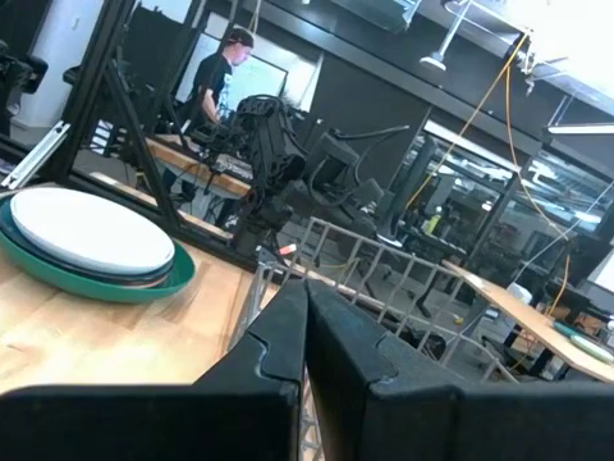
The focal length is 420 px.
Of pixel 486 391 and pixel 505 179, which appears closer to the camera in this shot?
pixel 486 391

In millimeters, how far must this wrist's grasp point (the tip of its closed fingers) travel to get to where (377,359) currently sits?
43

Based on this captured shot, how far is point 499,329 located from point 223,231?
4.046 metres

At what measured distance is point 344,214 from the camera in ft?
2.161

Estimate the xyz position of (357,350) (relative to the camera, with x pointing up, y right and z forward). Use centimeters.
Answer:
(-2.0, 0.8, 7.0)

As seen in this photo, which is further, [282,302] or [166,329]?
[166,329]

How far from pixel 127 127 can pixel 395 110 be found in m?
3.885

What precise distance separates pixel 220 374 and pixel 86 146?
2.591ft

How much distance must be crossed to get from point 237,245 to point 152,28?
292.1 cm

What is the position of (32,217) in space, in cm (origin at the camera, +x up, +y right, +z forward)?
(1.5, -30.4, 44.0)

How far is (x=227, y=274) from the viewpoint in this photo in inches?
27.52

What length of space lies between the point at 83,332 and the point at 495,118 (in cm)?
466.1

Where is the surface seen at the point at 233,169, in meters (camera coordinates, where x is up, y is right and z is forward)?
(0.316, -0.386, 2.157)

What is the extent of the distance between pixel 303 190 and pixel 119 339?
358 mm

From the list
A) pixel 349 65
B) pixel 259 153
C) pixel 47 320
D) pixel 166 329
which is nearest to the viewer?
pixel 47 320

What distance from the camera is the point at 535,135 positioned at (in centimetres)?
437.9

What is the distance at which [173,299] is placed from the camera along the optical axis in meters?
0.530

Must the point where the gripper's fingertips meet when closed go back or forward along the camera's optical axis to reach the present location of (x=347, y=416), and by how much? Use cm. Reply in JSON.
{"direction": "back", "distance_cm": 4.0}

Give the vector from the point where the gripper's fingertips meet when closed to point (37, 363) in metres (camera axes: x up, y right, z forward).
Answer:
(-0.088, -0.218, 0.208)

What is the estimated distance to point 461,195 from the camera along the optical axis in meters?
4.360

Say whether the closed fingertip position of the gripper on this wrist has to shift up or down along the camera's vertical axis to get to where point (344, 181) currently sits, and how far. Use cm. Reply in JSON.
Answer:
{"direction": "up", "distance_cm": 9.7}

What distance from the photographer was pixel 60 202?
50.6 centimetres

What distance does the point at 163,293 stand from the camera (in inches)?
18.51

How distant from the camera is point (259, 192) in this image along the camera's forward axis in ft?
2.413

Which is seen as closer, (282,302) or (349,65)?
(282,302)

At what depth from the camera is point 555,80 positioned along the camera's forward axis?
428.9 cm

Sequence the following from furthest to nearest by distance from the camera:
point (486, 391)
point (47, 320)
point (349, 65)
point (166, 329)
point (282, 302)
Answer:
point (349, 65) > point (166, 329) > point (47, 320) > point (282, 302) > point (486, 391)
